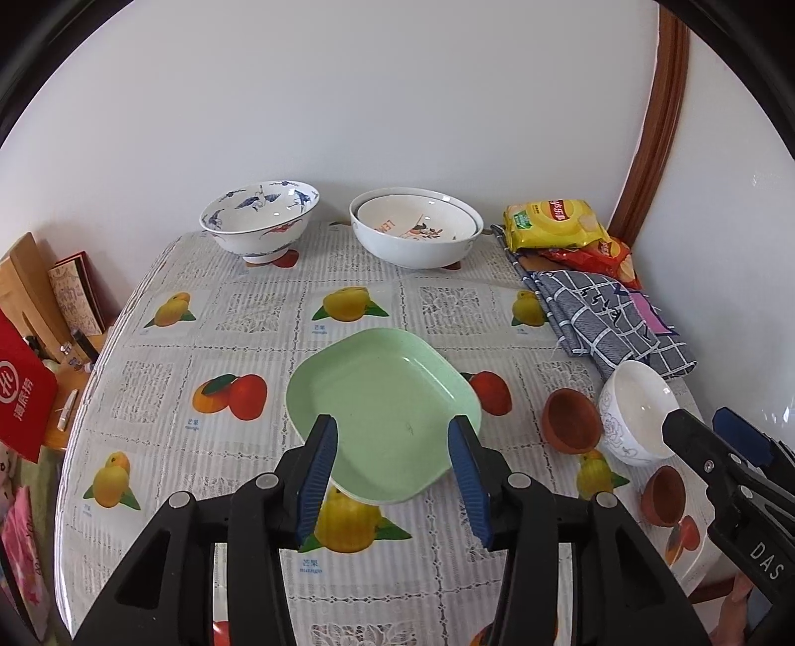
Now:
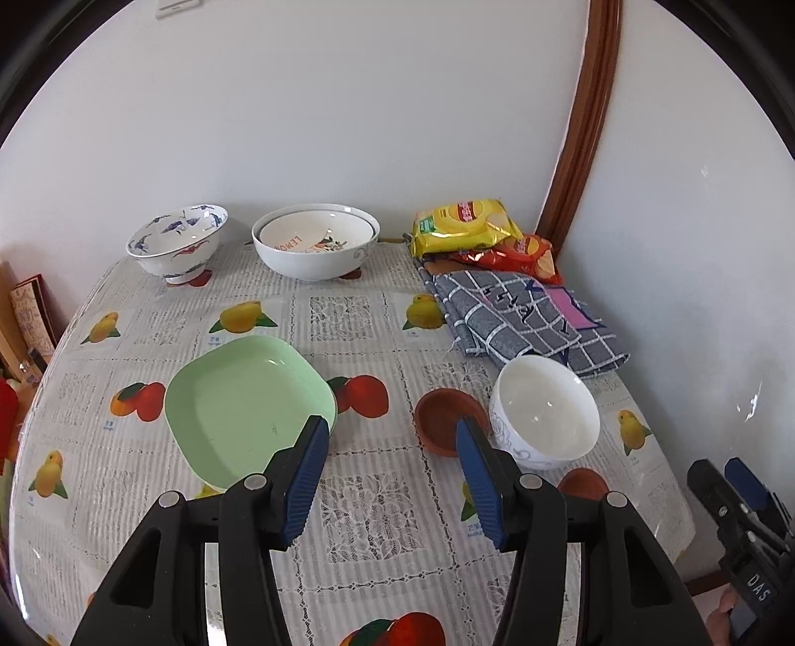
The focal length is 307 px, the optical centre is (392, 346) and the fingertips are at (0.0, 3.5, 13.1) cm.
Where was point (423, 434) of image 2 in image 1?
[551, 433]
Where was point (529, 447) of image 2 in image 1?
[638, 445]
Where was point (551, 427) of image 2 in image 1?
[653, 427]
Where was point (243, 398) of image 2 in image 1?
[373, 397]
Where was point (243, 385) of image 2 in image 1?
[371, 382]
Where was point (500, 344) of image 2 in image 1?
[607, 348]
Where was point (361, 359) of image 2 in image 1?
[480, 355]
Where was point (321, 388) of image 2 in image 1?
[462, 388]
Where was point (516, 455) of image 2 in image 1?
[622, 453]
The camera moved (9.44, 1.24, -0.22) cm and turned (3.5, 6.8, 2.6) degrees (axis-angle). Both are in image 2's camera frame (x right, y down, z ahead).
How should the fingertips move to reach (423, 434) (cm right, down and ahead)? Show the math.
In image 1: (551, 433)
Lens distortion: too large to triangulate
Depth by eye ≈ 25.6 cm
Right of the camera ≈ 2.6 cm
Down from the camera ≈ 7.7 cm
Offset = (right, down, depth) - fingertips = (2.6, 7.7, 25.6) - (0.0, 3.5, 13.1) = (2.6, 4.2, 12.5) cm
If I closed now, would that point be between the fingertips? no
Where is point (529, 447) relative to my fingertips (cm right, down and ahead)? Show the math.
In image 1: (638, 445)
Lens distortion: too large to triangulate
Depth by eye ≈ 22.5 cm
Right of the camera ≈ 11.3 cm
Down from the camera ≈ 8.4 cm
Offset = (right, down, depth) - fingertips = (11.3, 8.4, 22.5) - (0.0, 3.5, 13.1) = (11.3, 4.9, 9.4) cm
If I closed now, would that point be between the fingertips? no
